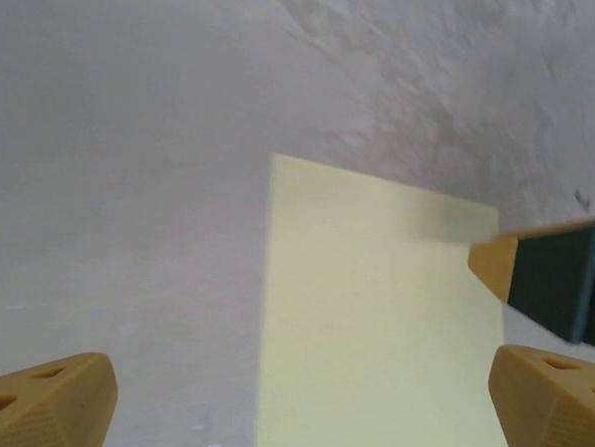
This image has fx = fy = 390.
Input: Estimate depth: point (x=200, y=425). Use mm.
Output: 173
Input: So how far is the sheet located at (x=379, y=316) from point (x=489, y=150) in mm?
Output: 172
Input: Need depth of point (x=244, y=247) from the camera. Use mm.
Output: 194
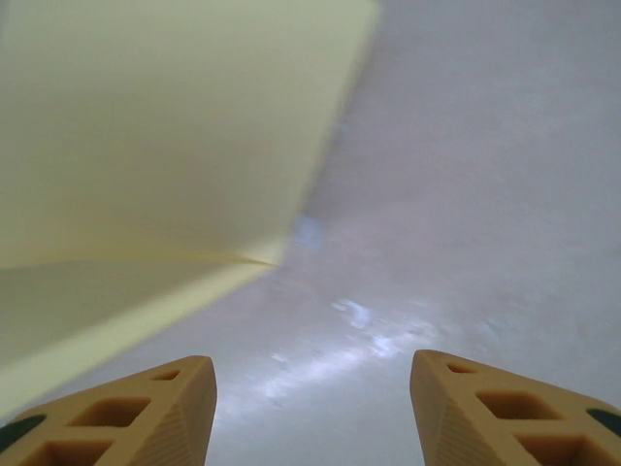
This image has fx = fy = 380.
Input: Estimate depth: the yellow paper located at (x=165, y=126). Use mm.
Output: 133
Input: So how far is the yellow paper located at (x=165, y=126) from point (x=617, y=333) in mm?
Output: 247
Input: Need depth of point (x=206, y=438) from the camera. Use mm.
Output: 88
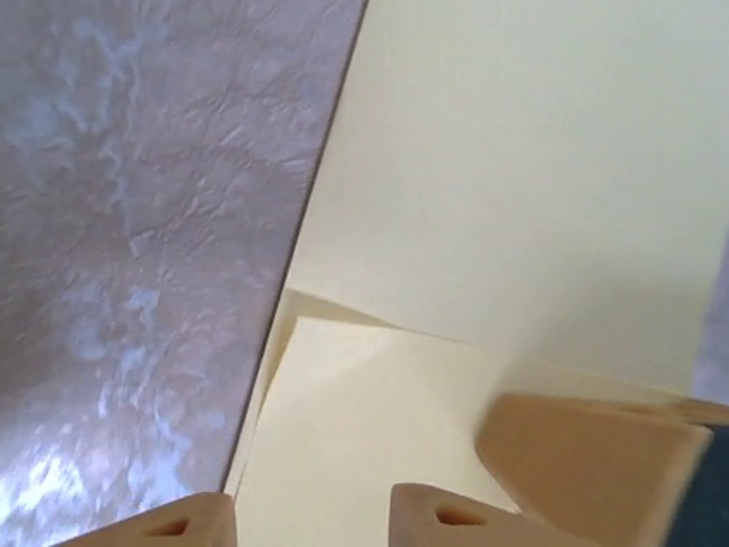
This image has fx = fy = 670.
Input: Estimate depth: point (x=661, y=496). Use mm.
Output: 129
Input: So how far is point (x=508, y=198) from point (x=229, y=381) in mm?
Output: 92
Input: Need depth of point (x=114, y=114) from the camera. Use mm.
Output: 94
